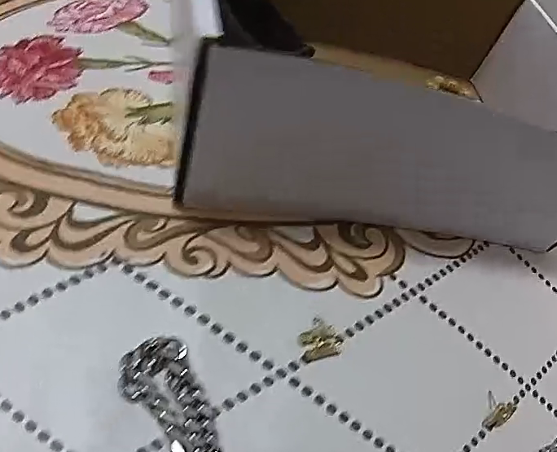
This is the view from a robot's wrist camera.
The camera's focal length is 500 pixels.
Prompt: Which is farther from the spot the photo was taken from, the spot at column 501, row 146 or the spot at column 346, row 228?
1: the spot at column 501, row 146
2: the spot at column 346, row 228
Response: 2

Prompt: how far away is the spot at column 239, row 164 from the camera in this shot
1: 9cm
2: 5cm
3: 27cm
4: 16cm
Response: 4

Prompt: Tell me how far into the scene the spot at column 417, row 323 sits, measured from the camera.
1: 5cm
2: 9cm
3: 18cm
Response: 3

Prompt: How much distance separates the camera from the spot at column 302, row 28?
1: 24cm
2: 37cm
3: 16cm
4: 10cm
Response: 1

Prompt: what is distance of the spot at column 150, row 88 to the camera
1: 13cm
2: 20cm
Response: 2

